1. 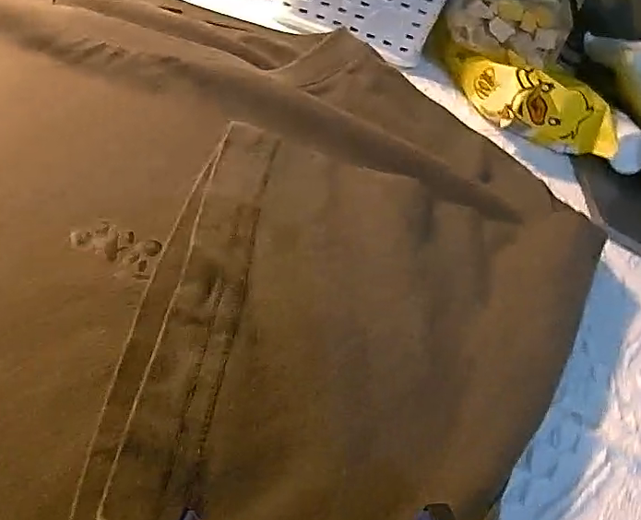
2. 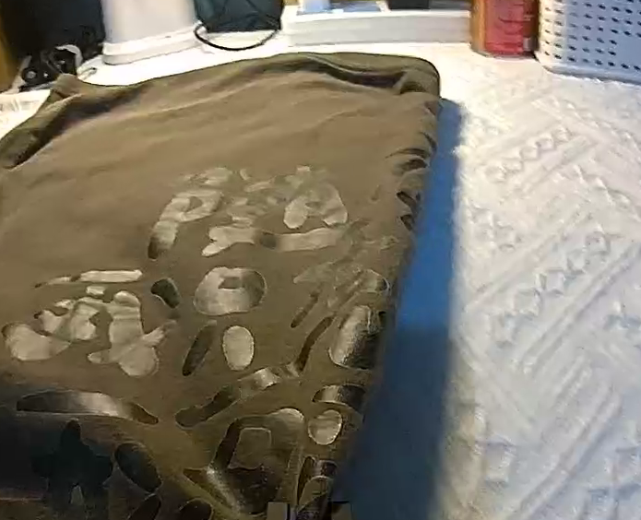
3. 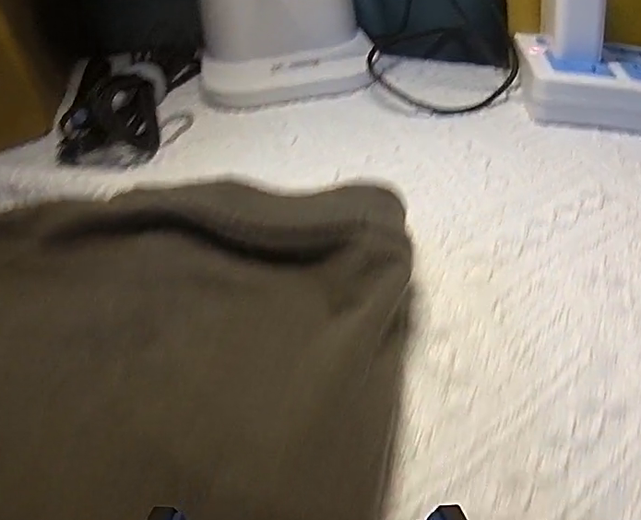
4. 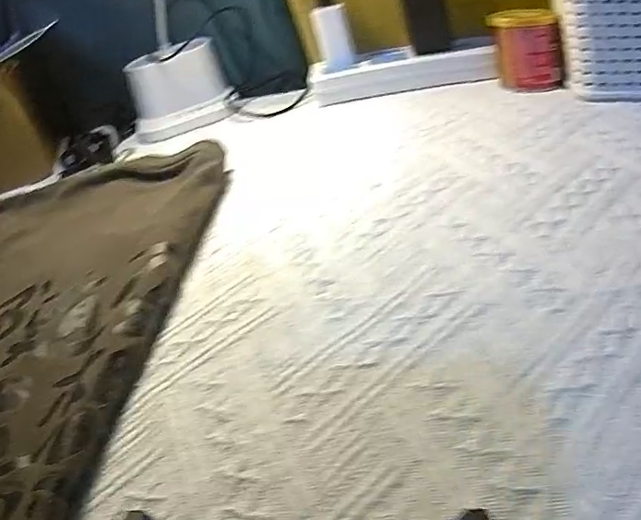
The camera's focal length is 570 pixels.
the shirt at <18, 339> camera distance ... 27cm.
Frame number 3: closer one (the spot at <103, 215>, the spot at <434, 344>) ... The spot at <434, 344>.
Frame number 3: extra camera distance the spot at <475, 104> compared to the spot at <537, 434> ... 14cm.
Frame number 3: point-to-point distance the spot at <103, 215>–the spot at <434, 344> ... 12cm.
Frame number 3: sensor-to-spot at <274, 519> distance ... 12cm.
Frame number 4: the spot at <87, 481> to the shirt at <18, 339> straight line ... 11cm.
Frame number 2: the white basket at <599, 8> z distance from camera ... 36cm.
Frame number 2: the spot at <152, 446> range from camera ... 14cm.
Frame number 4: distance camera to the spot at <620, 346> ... 18cm.
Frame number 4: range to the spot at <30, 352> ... 25cm.
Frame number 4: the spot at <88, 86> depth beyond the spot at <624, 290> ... 39cm.
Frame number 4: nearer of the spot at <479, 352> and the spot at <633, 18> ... The spot at <479, 352>.
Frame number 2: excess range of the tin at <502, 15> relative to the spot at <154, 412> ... 27cm.
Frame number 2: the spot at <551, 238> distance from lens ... 22cm.
